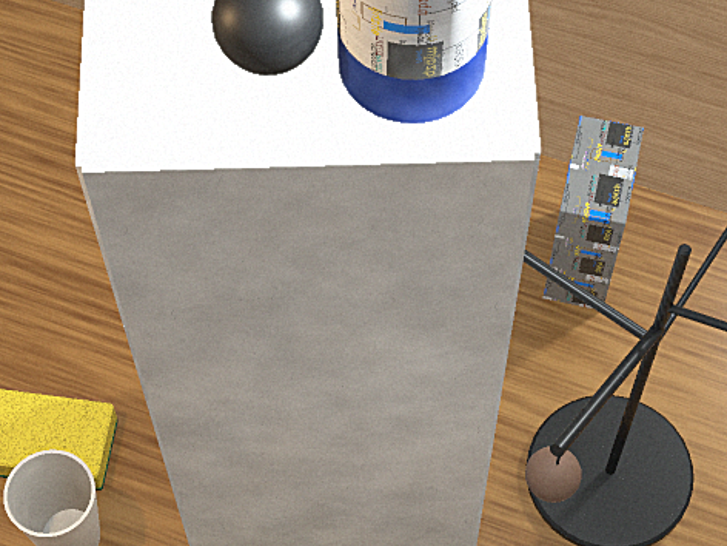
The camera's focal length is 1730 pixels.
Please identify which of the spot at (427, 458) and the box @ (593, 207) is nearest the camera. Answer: The spot at (427, 458)
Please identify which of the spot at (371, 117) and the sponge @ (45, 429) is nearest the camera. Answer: The spot at (371, 117)
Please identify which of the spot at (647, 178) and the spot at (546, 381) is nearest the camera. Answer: The spot at (546, 381)
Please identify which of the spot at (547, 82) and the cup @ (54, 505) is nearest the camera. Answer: The cup @ (54, 505)
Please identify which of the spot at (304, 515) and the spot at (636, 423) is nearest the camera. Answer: The spot at (304, 515)
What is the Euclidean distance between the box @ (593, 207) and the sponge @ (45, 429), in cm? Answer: 53cm
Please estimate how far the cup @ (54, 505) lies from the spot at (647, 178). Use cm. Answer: 126cm
